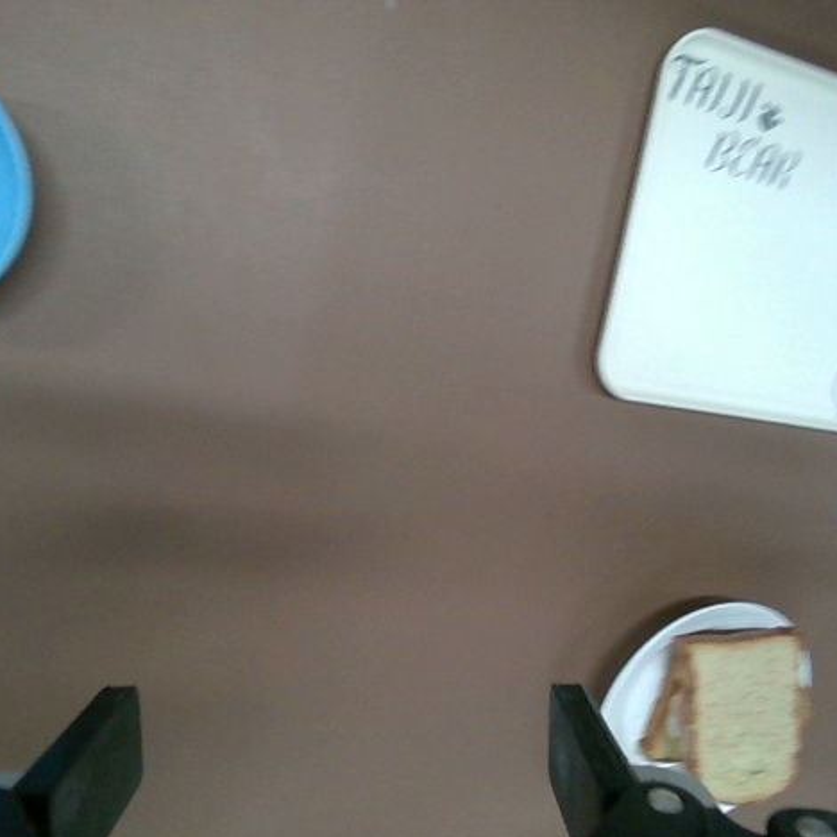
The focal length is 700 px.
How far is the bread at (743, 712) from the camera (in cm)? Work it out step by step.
Real size ≈ 12.0 cm
Opposite edges: (659, 697), (804, 724)
Size in pixels = √((804 - 659)² + (724 - 697)²) = 147 px
Depth = focal length · real size / size in pixels = 700 · 12.0 / 147 = 57.1 cm
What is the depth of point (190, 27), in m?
0.39
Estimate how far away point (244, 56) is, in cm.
40.6
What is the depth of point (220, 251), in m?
0.43
